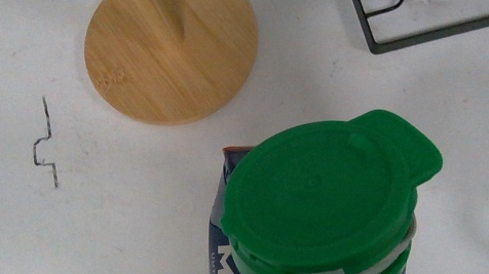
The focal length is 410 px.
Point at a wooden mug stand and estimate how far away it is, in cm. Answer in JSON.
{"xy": [171, 44], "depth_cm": 28.1}
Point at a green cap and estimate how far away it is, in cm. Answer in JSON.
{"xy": [325, 192], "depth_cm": 6.4}
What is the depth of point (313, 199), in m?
0.063
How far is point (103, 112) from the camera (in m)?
0.300
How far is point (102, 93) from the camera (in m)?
0.289
